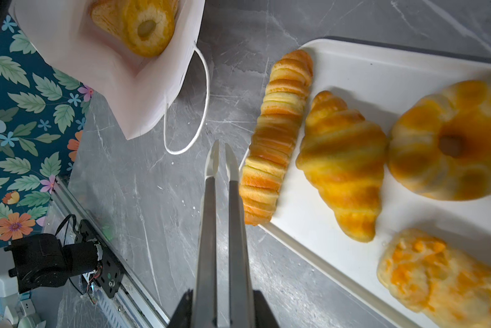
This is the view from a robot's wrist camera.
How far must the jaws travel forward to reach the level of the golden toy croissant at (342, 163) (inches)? 4.6 in from the fingertips.
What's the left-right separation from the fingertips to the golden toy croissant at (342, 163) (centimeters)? Probably 11.4 cm to the right.
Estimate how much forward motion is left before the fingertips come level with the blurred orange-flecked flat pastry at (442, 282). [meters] About 0.045 m.
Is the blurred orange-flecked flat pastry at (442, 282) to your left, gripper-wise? no
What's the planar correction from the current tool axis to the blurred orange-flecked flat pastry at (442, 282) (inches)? You'd move 6.6 in to the right and 1.8 in down.
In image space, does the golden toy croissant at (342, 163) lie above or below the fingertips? The golden toy croissant at (342, 163) appears above the fingertips in the image.
